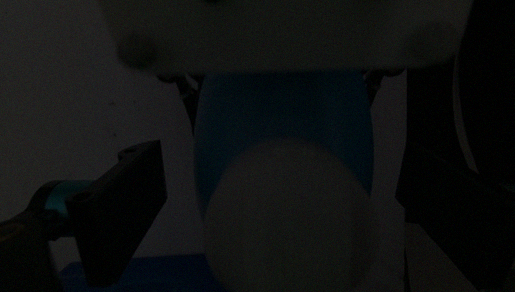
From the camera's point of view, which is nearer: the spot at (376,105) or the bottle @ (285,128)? The bottle @ (285,128).
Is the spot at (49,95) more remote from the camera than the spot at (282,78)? Yes.
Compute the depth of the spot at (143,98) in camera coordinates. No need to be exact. 26 cm.
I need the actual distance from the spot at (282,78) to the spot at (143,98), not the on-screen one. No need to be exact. 22 cm.
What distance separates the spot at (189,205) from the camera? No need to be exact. 28 cm.
